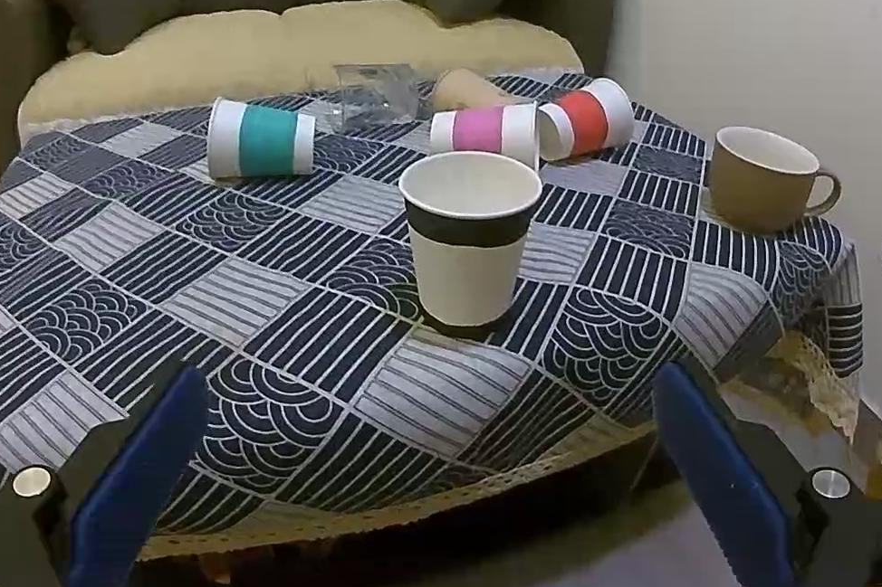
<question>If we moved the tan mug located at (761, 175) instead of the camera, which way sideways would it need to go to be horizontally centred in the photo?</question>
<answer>left</answer>
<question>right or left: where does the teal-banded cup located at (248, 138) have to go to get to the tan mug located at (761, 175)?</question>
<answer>right</answer>
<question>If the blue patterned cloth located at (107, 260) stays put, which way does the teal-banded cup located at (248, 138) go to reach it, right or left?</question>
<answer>left</answer>
